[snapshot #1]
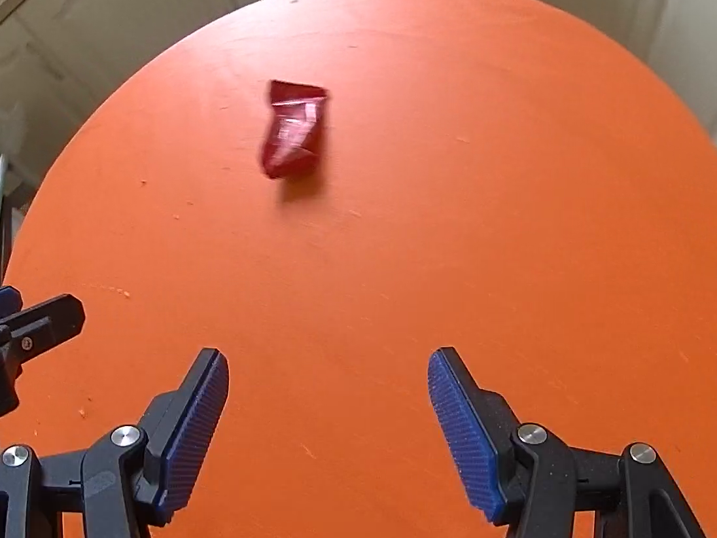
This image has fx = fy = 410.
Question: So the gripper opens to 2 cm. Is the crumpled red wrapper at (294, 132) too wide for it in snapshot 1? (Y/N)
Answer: Y

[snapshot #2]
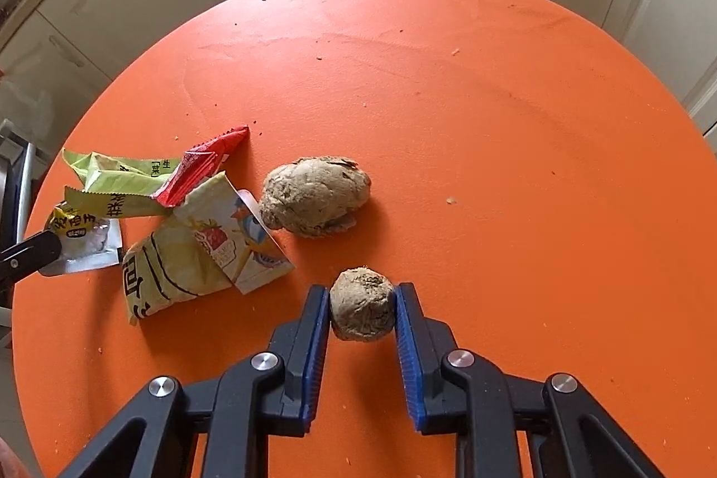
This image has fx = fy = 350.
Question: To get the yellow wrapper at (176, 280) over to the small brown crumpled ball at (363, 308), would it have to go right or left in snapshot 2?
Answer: right

